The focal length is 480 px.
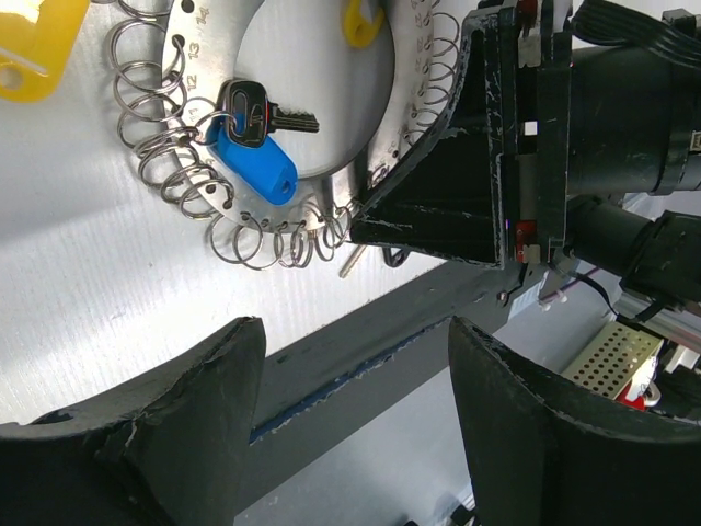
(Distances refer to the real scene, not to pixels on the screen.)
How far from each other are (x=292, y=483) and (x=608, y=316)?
0.670 m

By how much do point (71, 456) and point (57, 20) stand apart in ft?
0.475

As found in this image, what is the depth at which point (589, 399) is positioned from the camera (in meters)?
0.083

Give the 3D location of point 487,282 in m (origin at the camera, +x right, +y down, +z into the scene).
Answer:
(0.124, 0.017, 0.427)

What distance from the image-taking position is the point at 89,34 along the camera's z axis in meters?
0.153

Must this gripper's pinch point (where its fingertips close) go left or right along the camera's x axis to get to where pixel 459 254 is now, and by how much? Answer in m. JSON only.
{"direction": "right", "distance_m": 0.049}

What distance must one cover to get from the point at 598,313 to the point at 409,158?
67.2cm

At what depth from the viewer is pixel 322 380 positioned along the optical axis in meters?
0.323

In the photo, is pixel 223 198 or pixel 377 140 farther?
pixel 377 140

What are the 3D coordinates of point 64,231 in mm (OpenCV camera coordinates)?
(-104, -11, 173)

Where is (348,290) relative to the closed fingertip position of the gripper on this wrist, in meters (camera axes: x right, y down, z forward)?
(-0.002, -0.002, 0.151)

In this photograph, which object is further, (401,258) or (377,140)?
(401,258)

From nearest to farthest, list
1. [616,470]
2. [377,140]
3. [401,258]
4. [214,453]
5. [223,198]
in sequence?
1. [616,470]
2. [214,453]
3. [223,198]
4. [377,140]
5. [401,258]

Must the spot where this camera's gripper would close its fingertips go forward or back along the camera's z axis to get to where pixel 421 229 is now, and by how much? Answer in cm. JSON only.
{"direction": "forward", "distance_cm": 7.9}

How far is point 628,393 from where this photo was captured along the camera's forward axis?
0.736 meters

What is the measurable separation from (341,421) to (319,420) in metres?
0.028

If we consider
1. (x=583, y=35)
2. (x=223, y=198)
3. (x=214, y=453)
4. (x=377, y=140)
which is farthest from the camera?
(x=377, y=140)

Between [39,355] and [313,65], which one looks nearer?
[39,355]

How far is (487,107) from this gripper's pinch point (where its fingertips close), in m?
0.094

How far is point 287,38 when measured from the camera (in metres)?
0.199

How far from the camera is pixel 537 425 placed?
0.073 meters

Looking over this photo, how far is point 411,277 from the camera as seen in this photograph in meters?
0.341

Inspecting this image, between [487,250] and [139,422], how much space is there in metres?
0.172

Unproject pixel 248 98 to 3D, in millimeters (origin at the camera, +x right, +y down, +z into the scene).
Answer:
(-41, -66, 190)

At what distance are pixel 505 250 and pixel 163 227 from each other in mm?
145

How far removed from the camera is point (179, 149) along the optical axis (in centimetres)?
18.8

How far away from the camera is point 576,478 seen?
6.0 centimetres
